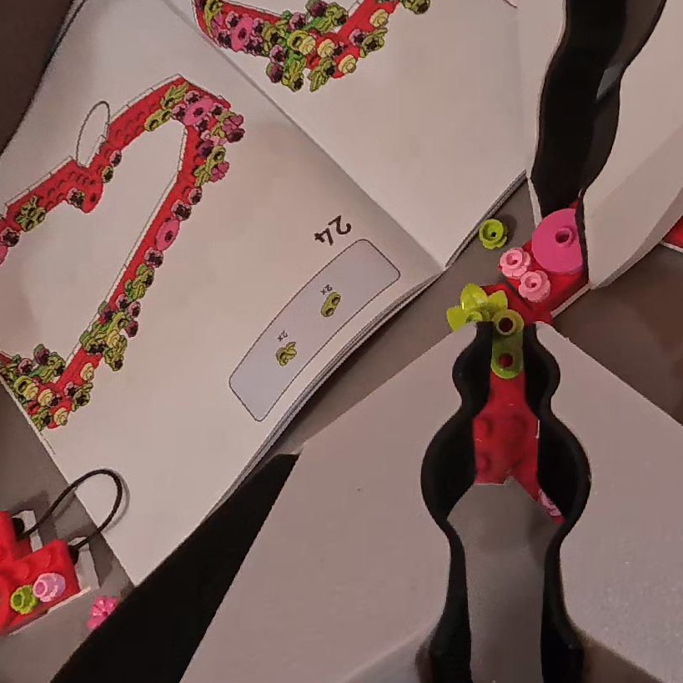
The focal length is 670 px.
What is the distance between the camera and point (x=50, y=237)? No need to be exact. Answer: 25 centimeters
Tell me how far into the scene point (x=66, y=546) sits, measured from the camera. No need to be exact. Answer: 21 centimeters
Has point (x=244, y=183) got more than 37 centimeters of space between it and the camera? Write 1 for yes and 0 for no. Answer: 0
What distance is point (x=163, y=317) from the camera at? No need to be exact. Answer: 22 centimeters
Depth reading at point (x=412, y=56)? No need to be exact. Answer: 20 centimeters
